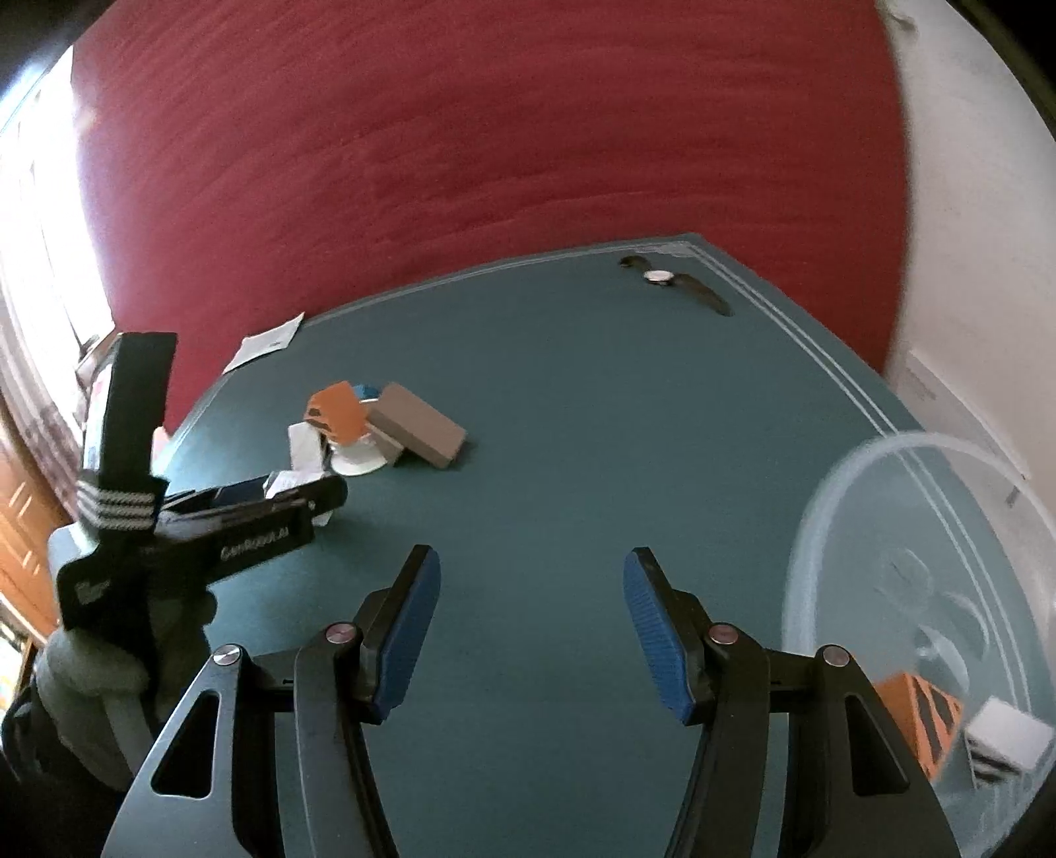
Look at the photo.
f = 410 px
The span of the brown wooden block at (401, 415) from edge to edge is 3.0 centimeters.
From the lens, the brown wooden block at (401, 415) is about 24.0 centimeters away.
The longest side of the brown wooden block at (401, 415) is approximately 5.9 centimeters.
